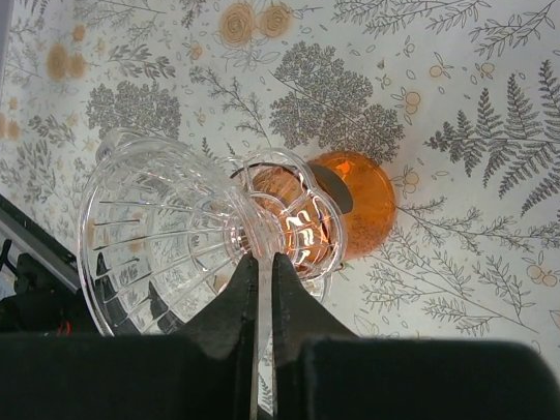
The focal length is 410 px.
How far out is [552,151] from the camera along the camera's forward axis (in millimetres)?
270

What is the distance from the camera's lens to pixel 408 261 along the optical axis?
32.2 centimetres

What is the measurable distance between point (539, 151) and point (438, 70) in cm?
8.9

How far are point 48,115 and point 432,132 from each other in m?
0.484

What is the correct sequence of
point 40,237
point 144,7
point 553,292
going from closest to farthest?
1. point 553,292
2. point 144,7
3. point 40,237

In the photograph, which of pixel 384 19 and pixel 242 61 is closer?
pixel 384 19

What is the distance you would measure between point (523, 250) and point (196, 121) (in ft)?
1.009

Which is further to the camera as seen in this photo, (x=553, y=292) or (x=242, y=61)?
(x=242, y=61)

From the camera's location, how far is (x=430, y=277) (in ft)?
1.035

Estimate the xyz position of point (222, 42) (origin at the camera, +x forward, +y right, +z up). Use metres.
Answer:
(0.385, -0.055, 0.159)

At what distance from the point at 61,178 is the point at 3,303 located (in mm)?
172

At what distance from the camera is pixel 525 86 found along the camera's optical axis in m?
0.273

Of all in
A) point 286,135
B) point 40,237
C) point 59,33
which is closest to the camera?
point 286,135

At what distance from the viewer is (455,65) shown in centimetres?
29.2

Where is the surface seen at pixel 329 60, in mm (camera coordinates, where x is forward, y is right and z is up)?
(336, 41, 123)

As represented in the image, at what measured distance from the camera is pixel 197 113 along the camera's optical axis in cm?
40.8

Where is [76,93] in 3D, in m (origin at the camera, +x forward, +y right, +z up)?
(0.496, -0.254, 0.145)

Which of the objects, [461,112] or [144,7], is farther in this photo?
[144,7]

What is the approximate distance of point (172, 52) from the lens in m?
0.416

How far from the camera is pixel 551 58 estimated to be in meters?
0.265

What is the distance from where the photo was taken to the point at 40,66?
1.726 feet

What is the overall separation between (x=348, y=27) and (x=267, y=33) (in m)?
0.075

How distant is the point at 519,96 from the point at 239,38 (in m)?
0.237
